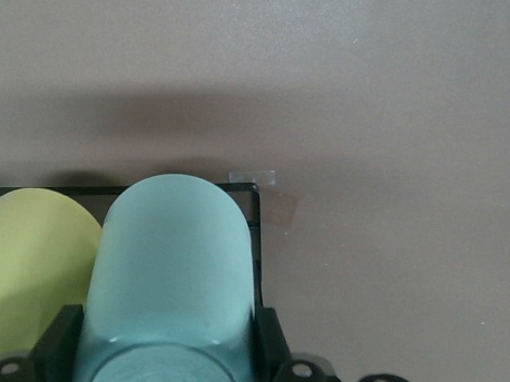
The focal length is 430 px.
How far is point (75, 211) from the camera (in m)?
0.200
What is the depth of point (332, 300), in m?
0.306
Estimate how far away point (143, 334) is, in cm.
12.0
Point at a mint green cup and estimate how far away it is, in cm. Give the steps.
Location: (170, 282)
Endpoints: (86, 305), (254, 305)
Apparent size = 254 − 86 = 168 px
True size ≈ 5.7 cm
Depth = focal length × true size / apparent size = 430 × 5.7 / 168 = 14.6 cm
